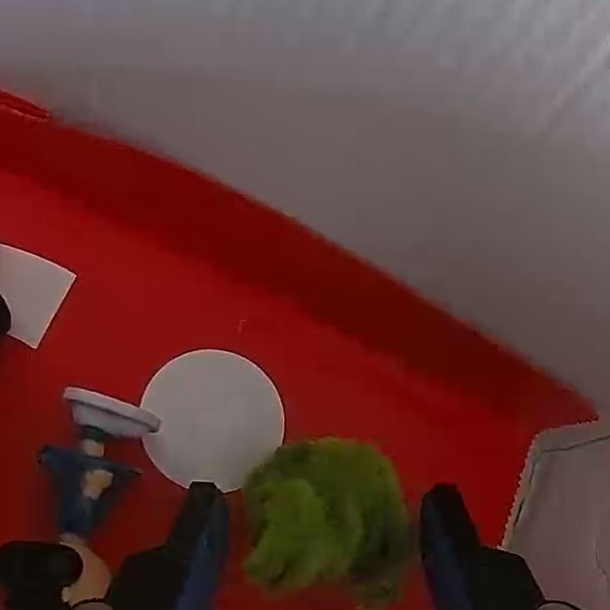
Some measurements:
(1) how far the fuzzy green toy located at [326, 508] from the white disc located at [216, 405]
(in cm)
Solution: 3.9
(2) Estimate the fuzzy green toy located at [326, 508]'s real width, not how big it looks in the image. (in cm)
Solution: 2.9
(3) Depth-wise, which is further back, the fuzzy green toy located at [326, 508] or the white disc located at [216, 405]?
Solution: white disc
